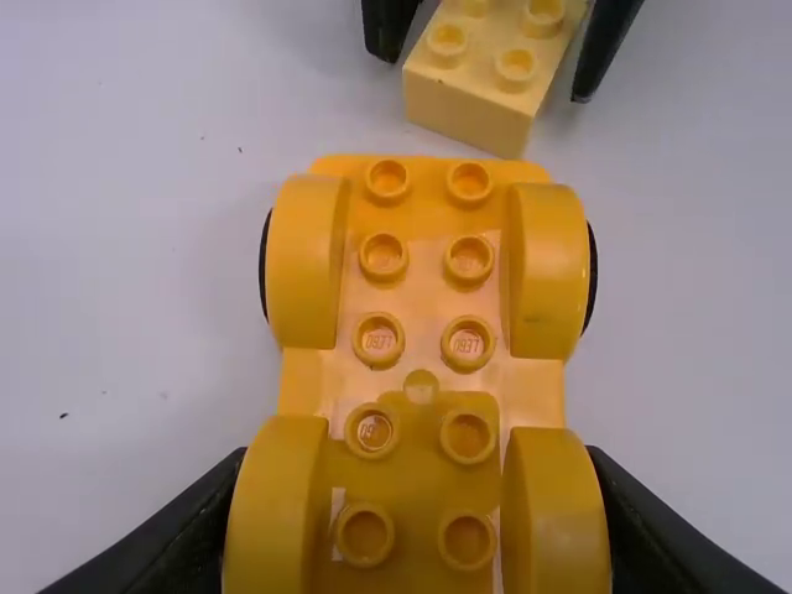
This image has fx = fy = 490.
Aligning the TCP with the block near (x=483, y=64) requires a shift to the right.
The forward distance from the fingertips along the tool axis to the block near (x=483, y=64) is 0.050 m.
